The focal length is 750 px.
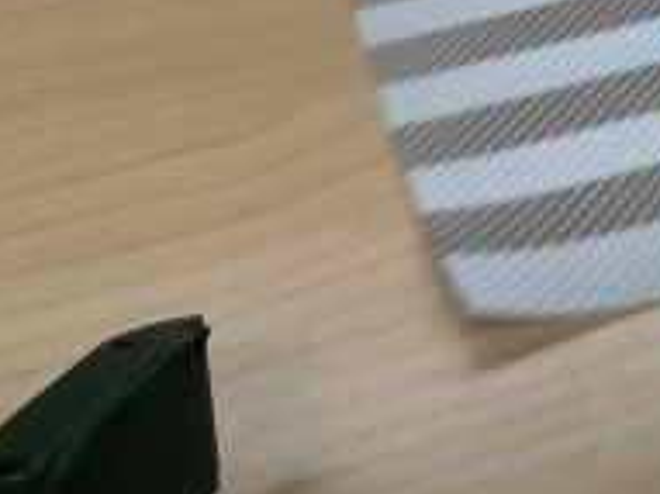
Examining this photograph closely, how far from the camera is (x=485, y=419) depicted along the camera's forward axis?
10.9 centimetres

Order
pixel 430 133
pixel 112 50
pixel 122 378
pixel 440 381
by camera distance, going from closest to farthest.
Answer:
pixel 122 378
pixel 440 381
pixel 430 133
pixel 112 50

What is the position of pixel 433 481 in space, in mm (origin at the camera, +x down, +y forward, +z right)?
(34, 105, 15)

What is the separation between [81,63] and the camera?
0.545 feet

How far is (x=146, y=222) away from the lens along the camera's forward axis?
141 millimetres

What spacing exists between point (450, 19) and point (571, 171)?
4.5cm

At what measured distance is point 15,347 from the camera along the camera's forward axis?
131 millimetres

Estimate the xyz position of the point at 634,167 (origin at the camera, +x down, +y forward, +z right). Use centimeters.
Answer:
(-1.4, 12.7, 5.3)

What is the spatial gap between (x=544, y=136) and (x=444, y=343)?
4.5cm

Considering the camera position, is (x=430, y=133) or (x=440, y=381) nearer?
(x=440, y=381)

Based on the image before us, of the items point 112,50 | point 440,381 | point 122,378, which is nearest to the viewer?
point 122,378

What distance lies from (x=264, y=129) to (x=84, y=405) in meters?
0.09

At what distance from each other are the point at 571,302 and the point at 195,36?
9.7 cm

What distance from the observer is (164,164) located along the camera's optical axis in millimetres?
147

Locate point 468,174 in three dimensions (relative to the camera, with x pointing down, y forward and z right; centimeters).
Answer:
(-1.3, 13.3, 2.5)

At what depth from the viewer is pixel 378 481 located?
10.7 cm

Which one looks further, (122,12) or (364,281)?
(122,12)

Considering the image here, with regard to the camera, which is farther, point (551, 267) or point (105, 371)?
point (551, 267)

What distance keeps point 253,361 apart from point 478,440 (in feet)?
0.12

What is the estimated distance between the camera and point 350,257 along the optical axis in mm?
129

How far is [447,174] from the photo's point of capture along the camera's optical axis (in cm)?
13.4

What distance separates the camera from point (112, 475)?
0.230 ft

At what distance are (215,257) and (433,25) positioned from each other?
0.214ft
